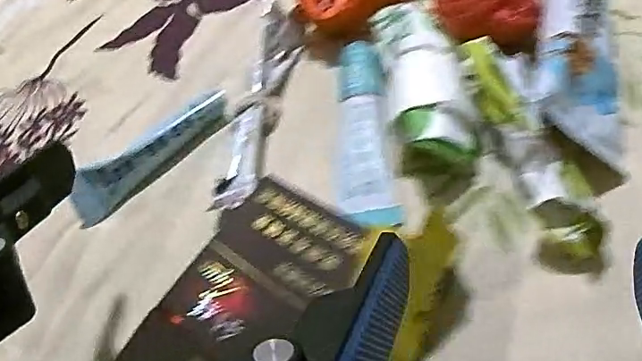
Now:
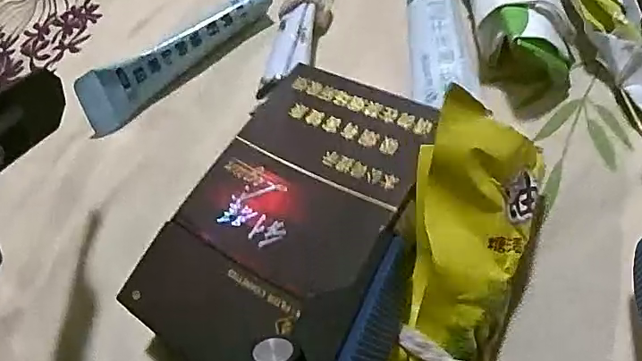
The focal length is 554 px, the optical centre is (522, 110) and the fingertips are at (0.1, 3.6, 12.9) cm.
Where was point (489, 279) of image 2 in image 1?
[403, 358]
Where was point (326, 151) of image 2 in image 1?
[280, 262]
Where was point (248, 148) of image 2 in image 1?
[216, 254]
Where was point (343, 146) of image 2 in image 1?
[293, 258]
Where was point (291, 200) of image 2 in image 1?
[249, 301]
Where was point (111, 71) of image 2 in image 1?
[94, 170]
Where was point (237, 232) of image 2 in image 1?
[204, 325]
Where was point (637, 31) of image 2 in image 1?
[534, 122]
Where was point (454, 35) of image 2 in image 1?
[374, 135]
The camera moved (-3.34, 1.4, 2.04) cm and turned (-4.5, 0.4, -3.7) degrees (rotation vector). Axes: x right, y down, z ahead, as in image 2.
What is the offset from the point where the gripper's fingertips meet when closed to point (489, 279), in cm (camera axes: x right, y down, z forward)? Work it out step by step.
In image 1: (403, 358)
Lens distortion: too large to triangulate
Depth by eye ≈ 11.2 cm
Right of the camera = (x - centre x) * depth / focal length = (489 - 522) * 11.2 / 554 = -0.7 cm
Down from the camera = (y - centre y) * depth / focal length = (279 - 110) * 11.2 / 554 = 3.4 cm
Offset = (right, down, depth) - fingertips = (-0.7, 3.4, 11.2) - (0.1, 3.6, 12.9) = (-0.8, -0.2, -1.7) cm
Between the fingers? yes
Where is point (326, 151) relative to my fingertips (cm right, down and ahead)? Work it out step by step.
In image 1: (280, 262)
Lens distortion: too large to triangulate
Depth by eye ≈ 13.4 cm
Right of the camera ≈ -5.0 cm
Down from the camera ≈ 1.0 cm
Offset = (right, down, depth) - fingertips = (-5.0, 1.0, 13.4) - (0.1, 3.6, 12.9) = (-5.1, -2.6, 0.5) cm
Between the fingers? no
